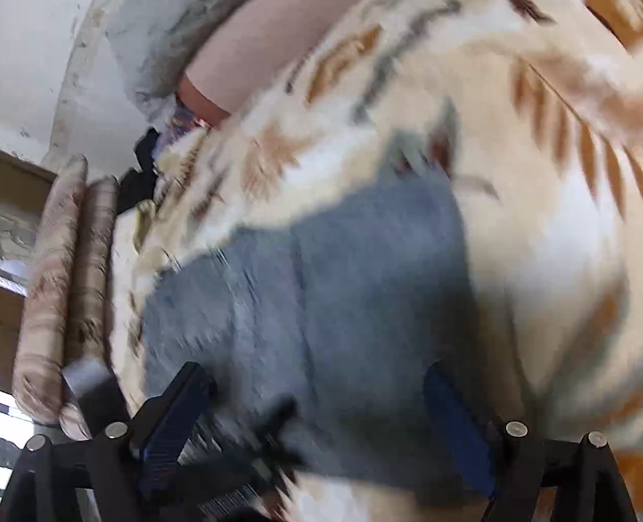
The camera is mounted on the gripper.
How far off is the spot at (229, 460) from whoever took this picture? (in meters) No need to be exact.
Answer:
0.15 m
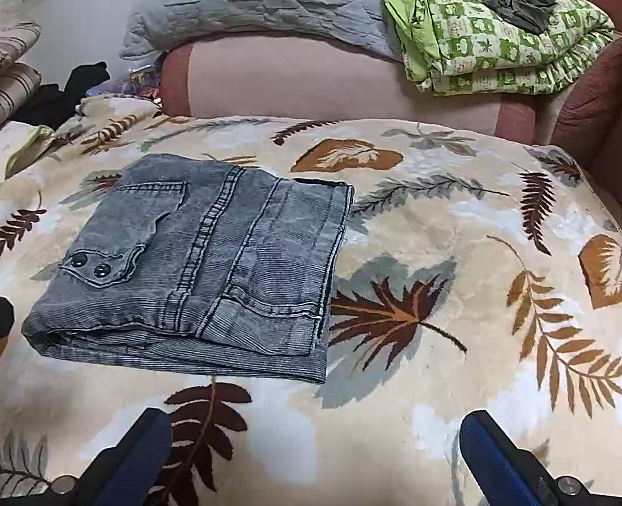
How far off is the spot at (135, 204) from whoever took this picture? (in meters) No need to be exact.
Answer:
0.28 m
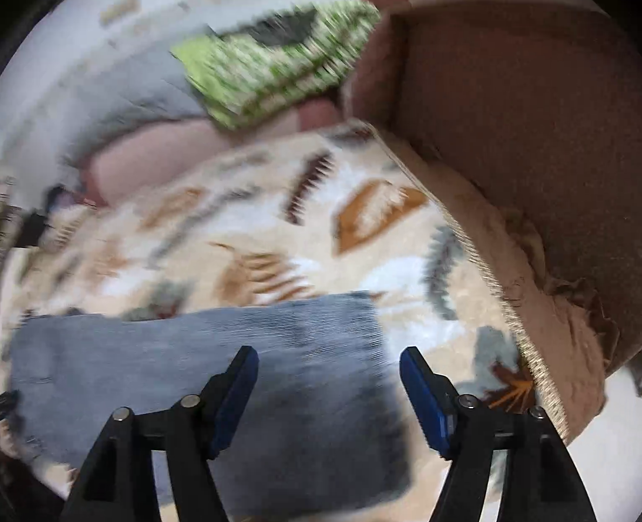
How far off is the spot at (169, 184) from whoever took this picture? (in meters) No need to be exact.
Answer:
0.54 m
